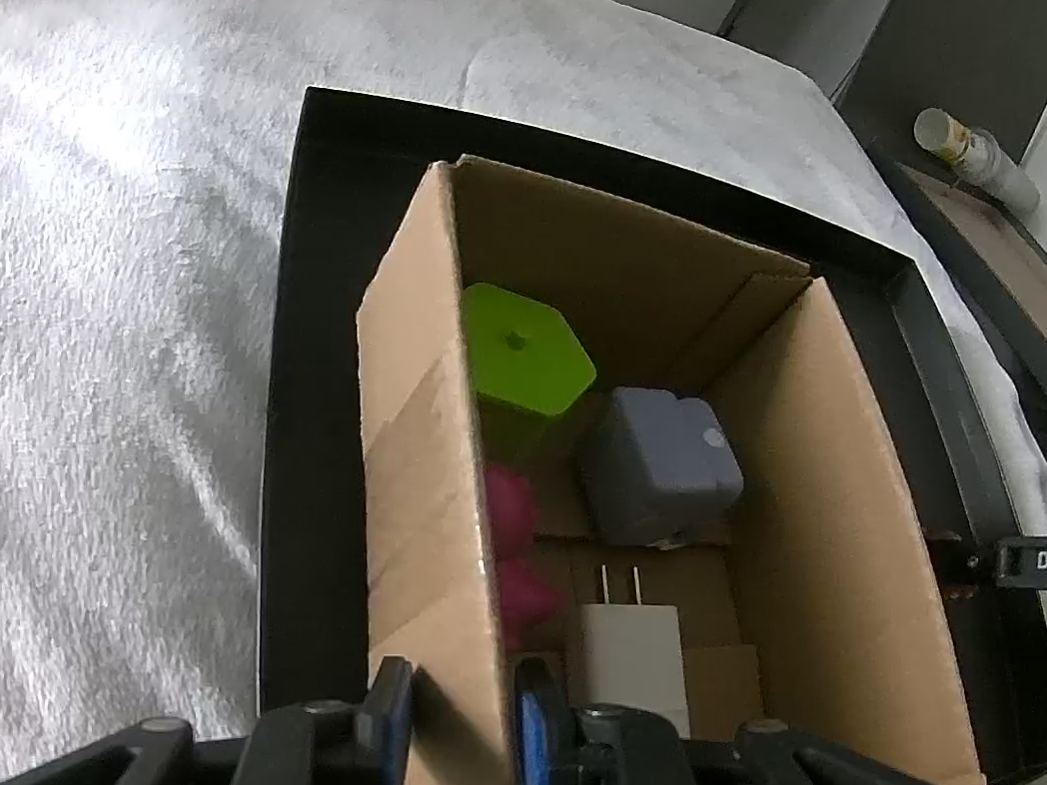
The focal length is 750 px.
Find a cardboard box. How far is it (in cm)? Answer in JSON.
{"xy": [824, 530], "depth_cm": 23.6}
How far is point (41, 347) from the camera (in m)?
0.238
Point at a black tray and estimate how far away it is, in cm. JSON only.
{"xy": [975, 451], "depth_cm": 38.2}
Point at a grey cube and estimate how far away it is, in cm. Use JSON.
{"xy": [661, 465], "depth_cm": 23.2}
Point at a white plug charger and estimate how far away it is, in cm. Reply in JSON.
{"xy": [629, 649], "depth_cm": 22.1}
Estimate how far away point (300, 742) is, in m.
0.092
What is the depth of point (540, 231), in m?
0.227
